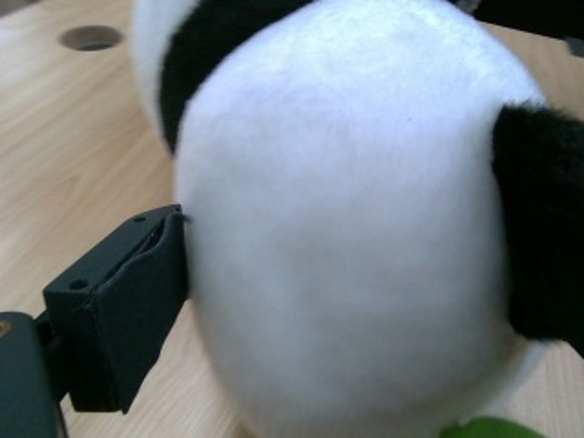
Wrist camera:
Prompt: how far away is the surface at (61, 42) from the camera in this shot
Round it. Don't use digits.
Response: thirty-four centimetres

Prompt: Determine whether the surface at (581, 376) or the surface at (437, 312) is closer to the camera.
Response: the surface at (437, 312)

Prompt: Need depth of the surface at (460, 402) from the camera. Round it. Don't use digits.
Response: eight centimetres

